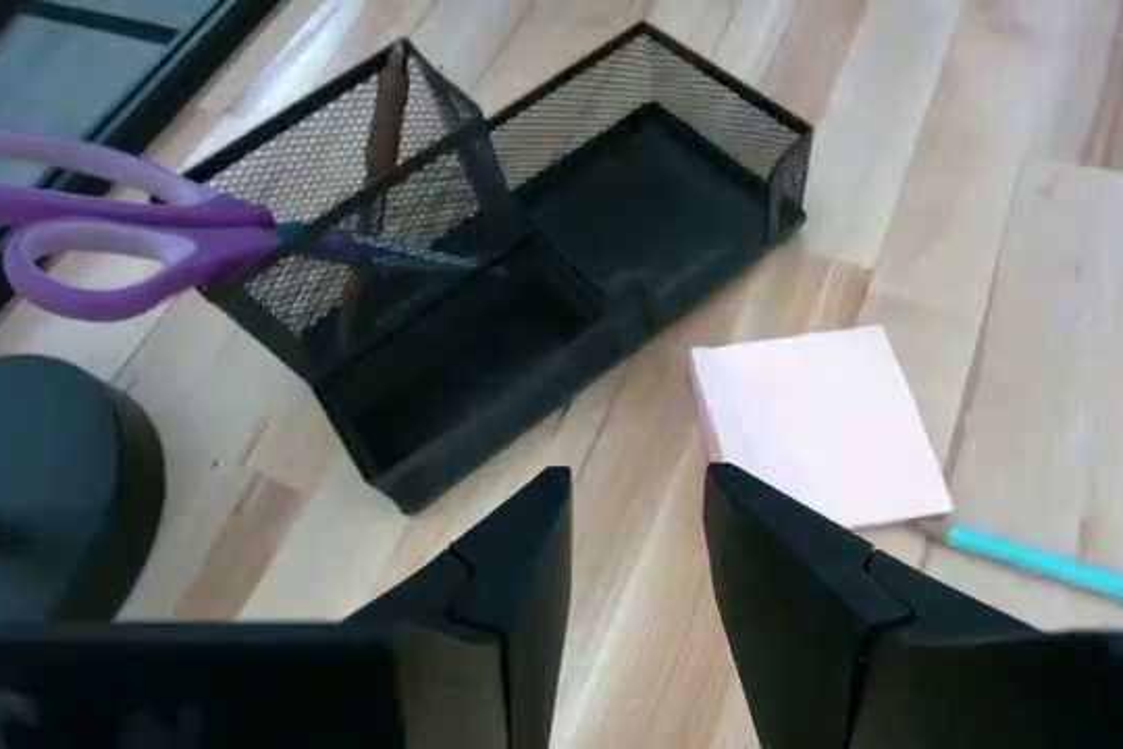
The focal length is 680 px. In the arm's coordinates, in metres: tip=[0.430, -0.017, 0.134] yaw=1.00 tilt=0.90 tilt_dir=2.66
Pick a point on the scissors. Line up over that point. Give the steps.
Scissors: pixel (98, 229)
Spot straight below the gripper: (659, 646)
Gap right in the image: about -0.142 m
Gap up in the image: about 0.087 m
Image right, in the arm's axes = (cos(yaw), sin(yaw)) = (cos(1.00), sin(1.00)) = (0.540, 0.841)
Image up, in the arm's axes = (-sin(yaw), cos(yaw)) = (-0.841, 0.540)
Move = gap right * image right + gap up * image up = -0.142 * (0.540, 0.841) + 0.087 * (-0.841, 0.540) = (-0.150, -0.072) m
Goal = tip + move = (0.430, -0.017) + (-0.150, -0.072) = (0.280, -0.089) m
Distance to move = sqrt((-0.150)^2 + (-0.072)^2) = 0.166 m
Lined up already (within 0.02 m)? 0.166 >= 0.02, so no
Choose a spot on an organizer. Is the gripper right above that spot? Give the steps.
Organizer: pixel (533, 271)
Spot straight below the gripper: (659, 646)
Gap right in the image: about -0.042 m
Gap up in the image: about 0.142 m
Image right, in the arm's axes = (cos(yaw), sin(yaw)) = (cos(1.00), sin(1.00)) = (0.540, 0.841)
Image up, in the arm's axes = (-sin(yaw), cos(yaw)) = (-0.841, 0.540)
Move = gap right * image right + gap up * image up = -0.042 * (0.540, 0.841) + 0.142 * (-0.841, 0.540) = (-0.142, 0.041) m
Goal = tip + move = (0.430, -0.017) + (-0.142, 0.041) = (0.288, 0.024) m
Distance to move = sqrt((-0.142)^2 + 0.041^2) = 0.148 m
Lined up (within 0.02 m)? 0.148 >= 0.02, so no
